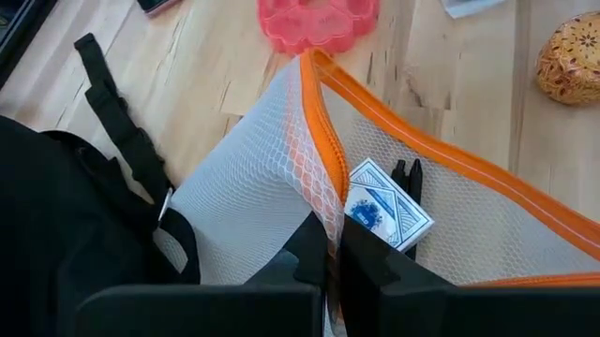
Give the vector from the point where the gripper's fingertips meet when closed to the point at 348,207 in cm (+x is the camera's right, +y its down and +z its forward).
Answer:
(2.3, 0.7, 10.8)

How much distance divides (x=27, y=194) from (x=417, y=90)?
12.84 inches

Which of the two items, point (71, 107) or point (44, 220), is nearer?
point (44, 220)

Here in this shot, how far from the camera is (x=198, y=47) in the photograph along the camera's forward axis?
341 mm

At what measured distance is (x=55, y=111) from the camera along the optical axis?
356mm

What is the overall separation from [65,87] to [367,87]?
36.2cm

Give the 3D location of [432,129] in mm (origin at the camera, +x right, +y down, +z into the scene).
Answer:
(107, -34, 250)

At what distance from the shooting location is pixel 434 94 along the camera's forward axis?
260 millimetres

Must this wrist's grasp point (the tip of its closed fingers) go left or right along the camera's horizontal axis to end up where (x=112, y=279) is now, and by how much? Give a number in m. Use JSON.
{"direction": "left", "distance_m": 0.143}

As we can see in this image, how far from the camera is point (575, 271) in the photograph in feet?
0.634

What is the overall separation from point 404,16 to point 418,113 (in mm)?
110

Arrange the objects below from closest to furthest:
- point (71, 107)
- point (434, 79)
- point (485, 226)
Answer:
point (485, 226) → point (434, 79) → point (71, 107)

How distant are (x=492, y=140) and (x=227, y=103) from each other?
239mm

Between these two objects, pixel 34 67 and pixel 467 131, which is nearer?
pixel 467 131

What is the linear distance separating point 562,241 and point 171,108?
1.160 feet

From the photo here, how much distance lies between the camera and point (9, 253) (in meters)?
0.212

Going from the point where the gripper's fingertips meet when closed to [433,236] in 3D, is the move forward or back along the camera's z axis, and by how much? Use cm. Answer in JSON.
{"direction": "forward", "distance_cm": 11.2}

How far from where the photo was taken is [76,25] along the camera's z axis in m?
0.406

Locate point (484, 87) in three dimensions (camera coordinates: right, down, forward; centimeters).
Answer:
(15.2, -7.0, 25.3)

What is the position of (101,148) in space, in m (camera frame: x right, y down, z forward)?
(-0.213, -0.024, 0.320)

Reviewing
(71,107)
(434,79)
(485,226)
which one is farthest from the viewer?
(71,107)

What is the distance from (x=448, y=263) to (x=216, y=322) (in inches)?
8.50

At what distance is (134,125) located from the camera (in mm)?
303

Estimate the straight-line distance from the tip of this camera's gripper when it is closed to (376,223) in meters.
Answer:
0.109

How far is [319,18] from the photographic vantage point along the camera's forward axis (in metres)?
0.284

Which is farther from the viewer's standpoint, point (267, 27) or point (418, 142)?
point (267, 27)

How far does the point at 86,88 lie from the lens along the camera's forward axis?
358 millimetres
